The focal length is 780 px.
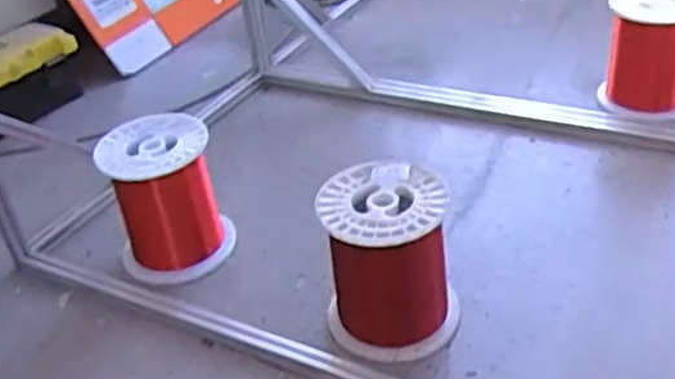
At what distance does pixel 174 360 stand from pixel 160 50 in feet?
3.72

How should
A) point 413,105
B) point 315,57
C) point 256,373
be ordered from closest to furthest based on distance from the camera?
point 256,373, point 413,105, point 315,57

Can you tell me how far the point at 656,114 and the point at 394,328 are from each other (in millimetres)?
853

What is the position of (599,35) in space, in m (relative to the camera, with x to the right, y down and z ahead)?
(0.662, -0.389, 1.968)

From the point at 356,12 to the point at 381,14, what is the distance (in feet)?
0.24

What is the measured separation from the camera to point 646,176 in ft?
5.03

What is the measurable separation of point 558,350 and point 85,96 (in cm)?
138.2

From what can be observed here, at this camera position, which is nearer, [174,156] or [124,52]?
[174,156]

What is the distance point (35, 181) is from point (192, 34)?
82.6cm

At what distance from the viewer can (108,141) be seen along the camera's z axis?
138.2 centimetres

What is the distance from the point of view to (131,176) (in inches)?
51.08

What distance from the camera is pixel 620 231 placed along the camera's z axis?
4.569ft

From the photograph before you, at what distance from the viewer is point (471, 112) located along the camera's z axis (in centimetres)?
179.5

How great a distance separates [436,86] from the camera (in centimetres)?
187.6

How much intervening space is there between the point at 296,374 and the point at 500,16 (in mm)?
1332

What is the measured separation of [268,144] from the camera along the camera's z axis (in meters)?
1.76

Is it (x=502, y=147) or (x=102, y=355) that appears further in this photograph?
(x=502, y=147)

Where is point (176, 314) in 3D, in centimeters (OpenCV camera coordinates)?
(-27.5, 21.4, 134.2)

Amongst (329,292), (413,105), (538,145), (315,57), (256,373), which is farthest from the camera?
(315,57)

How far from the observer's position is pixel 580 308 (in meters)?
1.25

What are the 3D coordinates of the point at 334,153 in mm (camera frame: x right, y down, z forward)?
(-6, -78, 1703)

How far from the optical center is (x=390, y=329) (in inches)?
47.91

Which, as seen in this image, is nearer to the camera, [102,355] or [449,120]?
[102,355]
